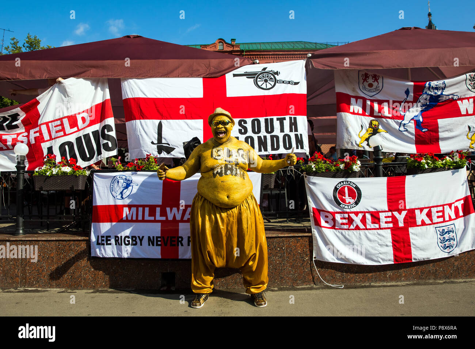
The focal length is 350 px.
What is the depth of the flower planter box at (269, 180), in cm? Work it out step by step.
Edge pixels: (268, 173), (268, 189)
Physical size ≈ 23.0 cm
Apparent size = 189 - 173 = 16 px
Distance = focal length × physical size / apparent size = 350 × 23.0 / 16 = 503.1 cm
